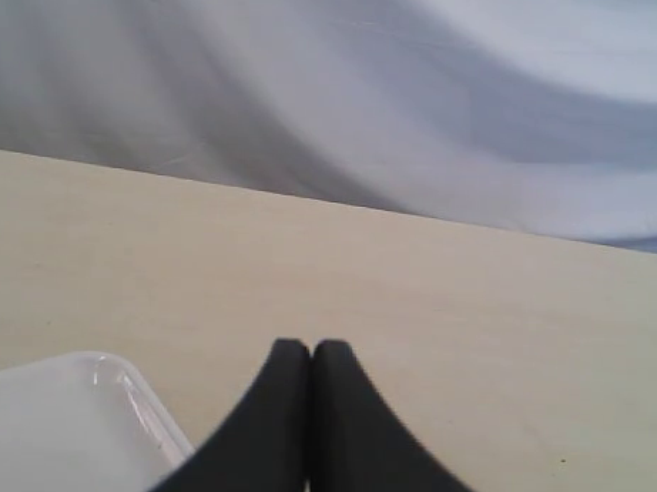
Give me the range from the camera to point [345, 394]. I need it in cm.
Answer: ~9.6 centimetres
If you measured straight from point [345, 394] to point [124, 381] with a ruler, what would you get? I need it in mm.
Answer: ~356 millimetres
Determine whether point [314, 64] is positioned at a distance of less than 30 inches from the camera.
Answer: No
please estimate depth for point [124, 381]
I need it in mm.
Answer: ~423 millimetres
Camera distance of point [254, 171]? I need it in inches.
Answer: ~46.2 inches
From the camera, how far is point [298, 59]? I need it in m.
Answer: ~1.064 metres
